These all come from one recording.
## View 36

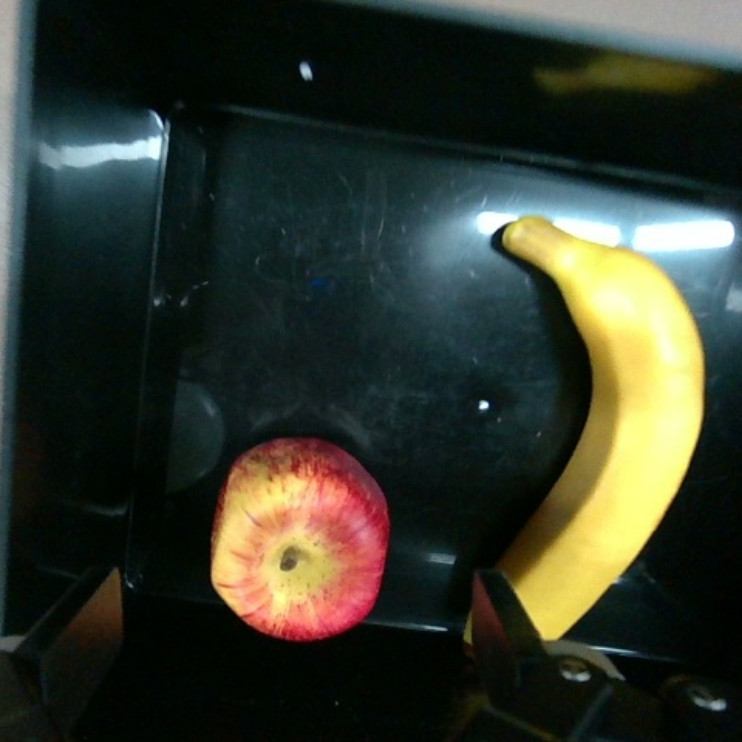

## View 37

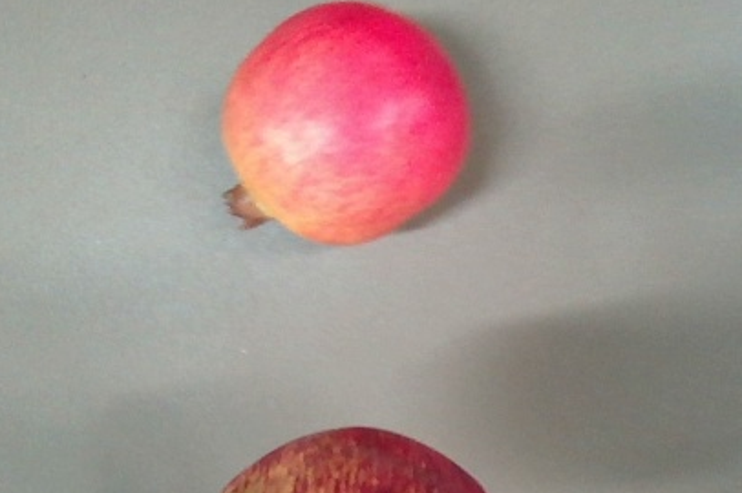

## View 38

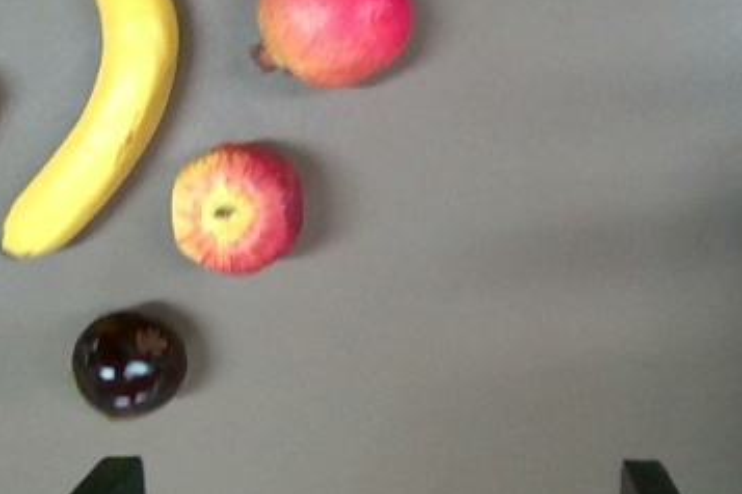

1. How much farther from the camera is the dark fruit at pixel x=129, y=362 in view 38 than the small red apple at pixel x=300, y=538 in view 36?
22.8 cm
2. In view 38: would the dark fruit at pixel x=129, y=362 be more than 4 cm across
yes
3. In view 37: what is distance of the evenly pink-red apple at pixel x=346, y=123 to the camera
20.0 cm
